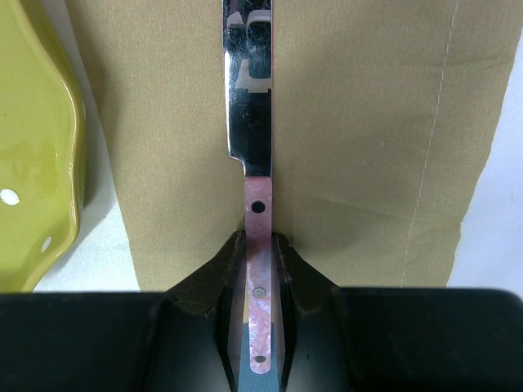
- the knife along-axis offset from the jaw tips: 2.7 cm
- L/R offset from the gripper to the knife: Left 0.4 cm
